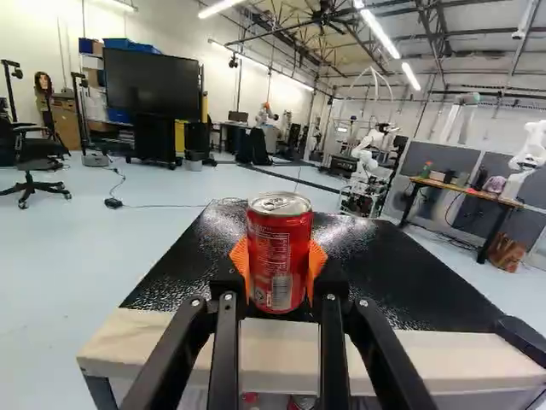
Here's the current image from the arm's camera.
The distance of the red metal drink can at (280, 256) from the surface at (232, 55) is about 7.50 meters.
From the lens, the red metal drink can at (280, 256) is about 0.17 meters away.
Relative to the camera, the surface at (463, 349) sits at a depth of 0.20 meters.
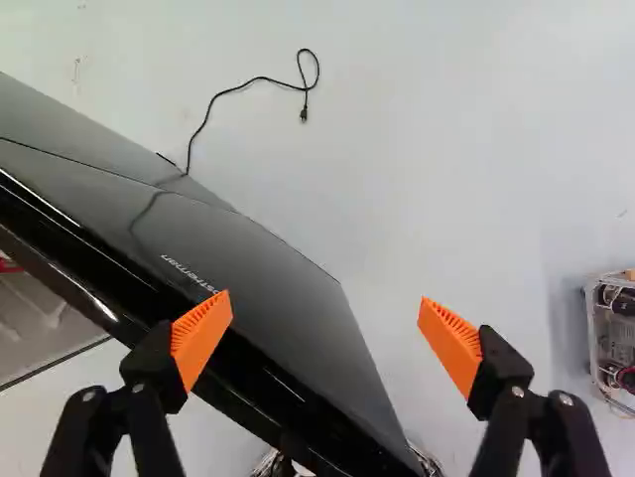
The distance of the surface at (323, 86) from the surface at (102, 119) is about 0.92 meters.
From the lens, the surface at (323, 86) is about 0.95 meters away.
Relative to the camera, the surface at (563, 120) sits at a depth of 0.95 meters.
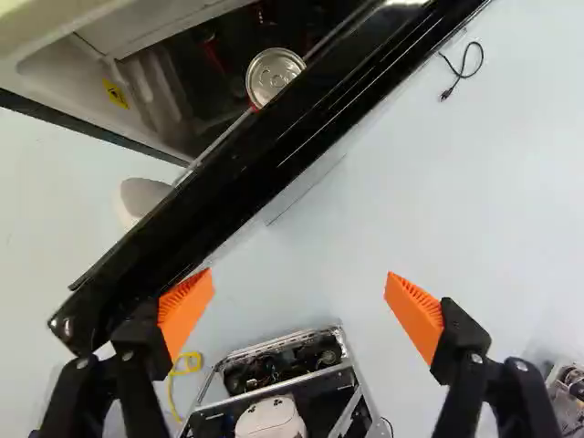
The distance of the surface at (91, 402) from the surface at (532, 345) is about 1.61 meters.
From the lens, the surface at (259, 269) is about 0.92 meters away.
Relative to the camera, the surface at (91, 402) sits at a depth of 0.09 meters.
